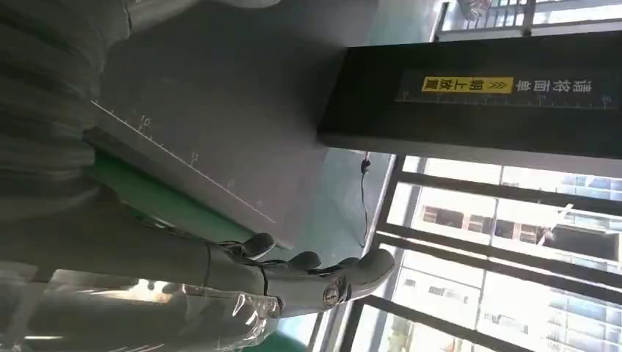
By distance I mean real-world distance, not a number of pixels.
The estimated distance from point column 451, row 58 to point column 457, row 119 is 3.3 inches.
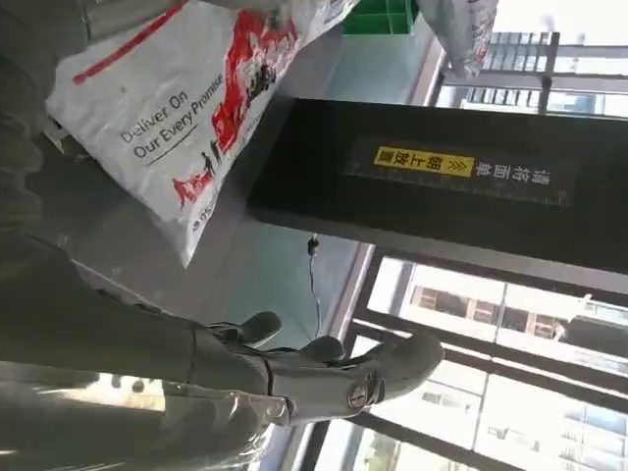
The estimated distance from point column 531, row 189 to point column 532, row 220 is 1.0 inches.
